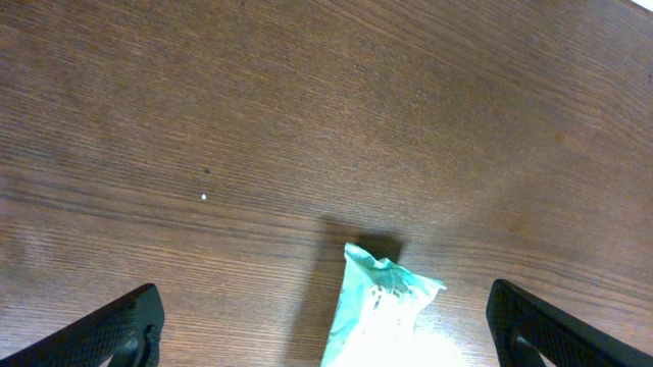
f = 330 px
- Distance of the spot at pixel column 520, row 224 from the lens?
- 29.6 cm, roughly.
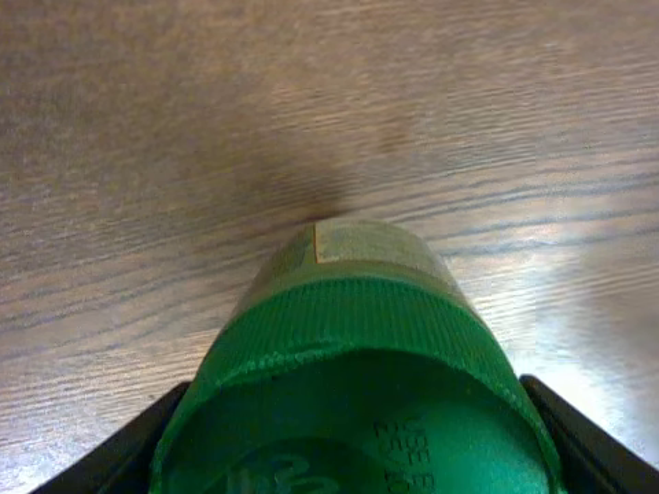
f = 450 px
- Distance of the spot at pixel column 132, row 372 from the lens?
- 18.0 cm, roughly.
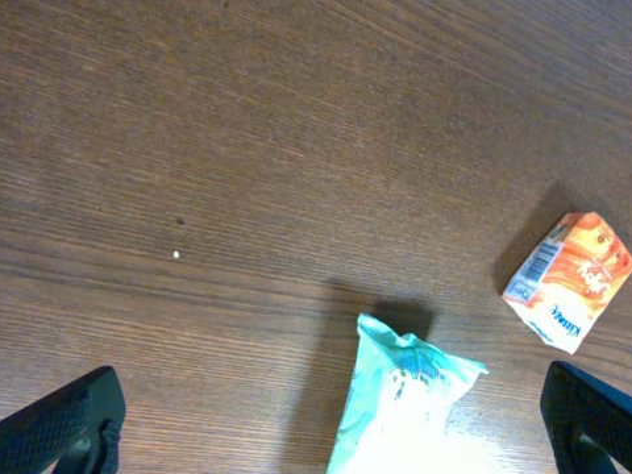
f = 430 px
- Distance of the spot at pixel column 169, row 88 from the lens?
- 20.5 cm, roughly.
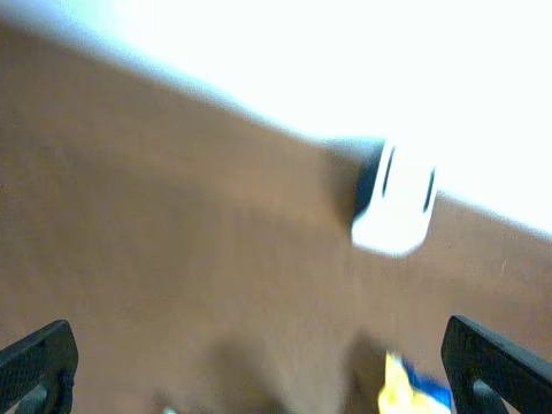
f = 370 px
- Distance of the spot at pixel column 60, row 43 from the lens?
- 46.0 cm, roughly.
